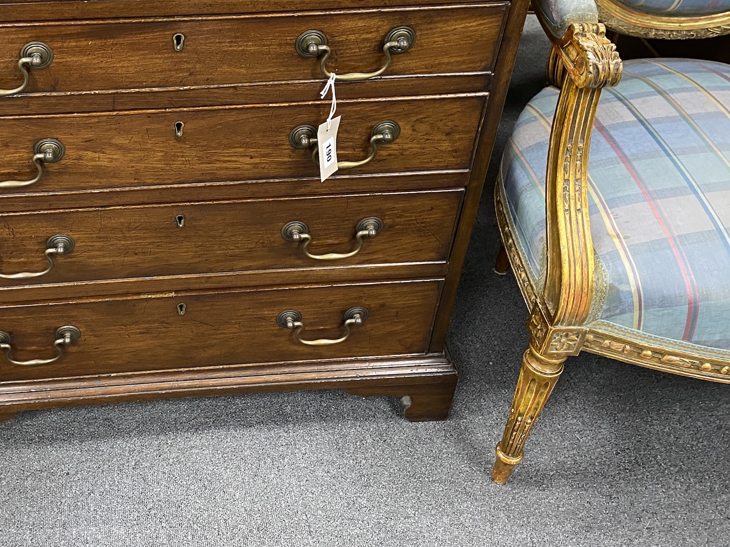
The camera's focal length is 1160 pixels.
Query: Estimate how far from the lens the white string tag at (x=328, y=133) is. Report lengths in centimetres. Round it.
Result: 120 centimetres
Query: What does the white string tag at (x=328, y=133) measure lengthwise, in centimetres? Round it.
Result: 11 centimetres
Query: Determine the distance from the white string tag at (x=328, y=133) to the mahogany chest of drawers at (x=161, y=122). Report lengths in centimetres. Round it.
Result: 17 centimetres
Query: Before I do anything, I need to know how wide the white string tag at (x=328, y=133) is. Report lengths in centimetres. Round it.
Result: 2 centimetres
